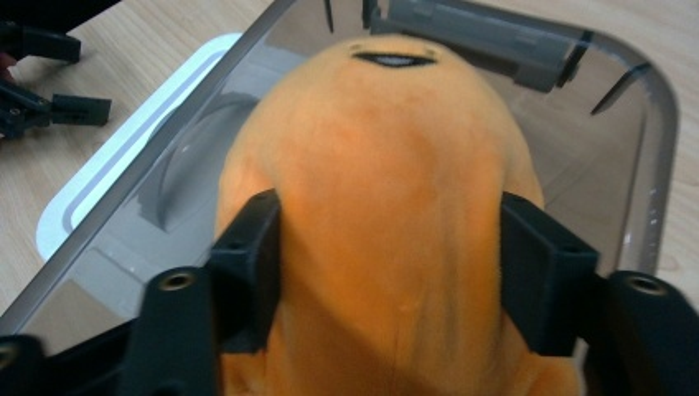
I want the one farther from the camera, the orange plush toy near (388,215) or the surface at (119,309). the surface at (119,309)
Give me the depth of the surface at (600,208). 24.0 cm
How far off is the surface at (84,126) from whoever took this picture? 31.1 cm
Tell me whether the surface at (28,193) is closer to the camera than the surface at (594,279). nope
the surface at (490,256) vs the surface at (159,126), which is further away the surface at (159,126)
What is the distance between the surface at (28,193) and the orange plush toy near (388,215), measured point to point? 32.6 cm
